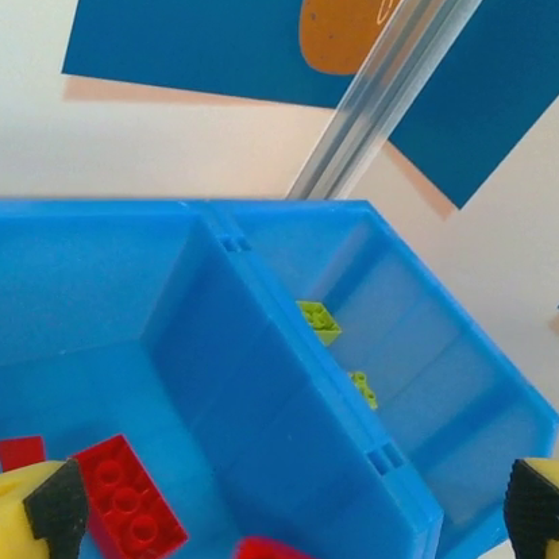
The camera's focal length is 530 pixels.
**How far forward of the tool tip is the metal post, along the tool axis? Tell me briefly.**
Roughly 16.6 in.

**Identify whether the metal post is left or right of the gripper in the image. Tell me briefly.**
Right, no doubt.

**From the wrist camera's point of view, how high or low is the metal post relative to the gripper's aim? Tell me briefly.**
I'd say 1.2 in up.

